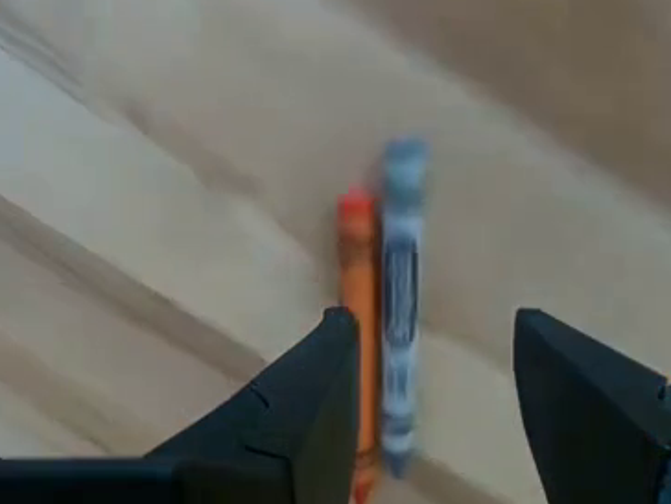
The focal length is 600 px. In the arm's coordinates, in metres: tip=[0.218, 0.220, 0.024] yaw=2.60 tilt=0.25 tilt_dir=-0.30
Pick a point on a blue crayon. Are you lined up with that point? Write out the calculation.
Blue crayon: at (404, 165)
Going straight down, the gripper lands at: (469, 253)
Offset right in the picture ~ -0.015 m
Offset up in the picture ~ 0.021 m
Picture right, in the arm's axes = (cos(yaw), sin(yaw)) = (cos(2.60), sin(2.60)) = (-0.857, 0.516)
Picture up, in the arm's axes = (-sin(yaw), cos(yaw)) = (-0.516, -0.857)
Move = offset right * picture right + offset up * picture up = -0.015 * (-0.857, 0.516) + 0.021 * (-0.516, -0.857) = (0.002, -0.026) m
New position = tip + move = (0.218, 0.220) + (0.002, -0.026) = (0.220, 0.194) m
Length of the move = sqrt(0.002**2 + (-0.026)**2) = 0.026 m
Lined up (within 0.02 m)? 0.026 >= 0.02, so no
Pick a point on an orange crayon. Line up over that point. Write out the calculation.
Orange crayon: at (354, 204)
Going straight down, the gripper lands at: (469, 253)
Offset right in the picture ~ -0.026 m
Offset up in the picture ~ 0.011 m
Picture right, in the arm's axes = (cos(yaw), sin(yaw)) = (cos(2.60), sin(2.60)) = (-0.857, 0.516)
Picture up, in the arm's axes = (-sin(yaw), cos(yaw)) = (-0.516, -0.857)
Move = offset right * picture right + offset up * picture up = -0.026 * (-0.857, 0.516) + 0.011 * (-0.516, -0.857) = (0.017, -0.023) m
New position = tip + move = (0.218, 0.220) + (0.017, -0.023) = (0.235, 0.197) m
Length of the move = sqrt(0.017**2 + (-0.023)**2) = 0.029 m
Already lined up (within 0.02 m)? 0.029 >= 0.02, so no
